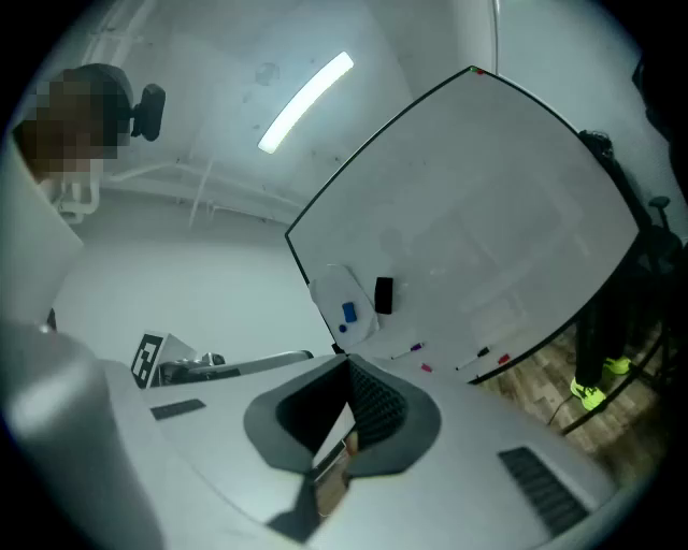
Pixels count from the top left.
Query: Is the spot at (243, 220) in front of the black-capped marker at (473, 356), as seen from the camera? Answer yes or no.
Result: No
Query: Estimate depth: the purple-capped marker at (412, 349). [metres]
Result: 0.459
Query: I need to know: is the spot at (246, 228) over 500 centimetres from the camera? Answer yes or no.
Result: No
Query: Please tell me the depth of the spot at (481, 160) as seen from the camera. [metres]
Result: 0.343
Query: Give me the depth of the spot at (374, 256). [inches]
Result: 21.0
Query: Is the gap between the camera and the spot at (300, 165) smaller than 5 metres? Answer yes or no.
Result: Yes
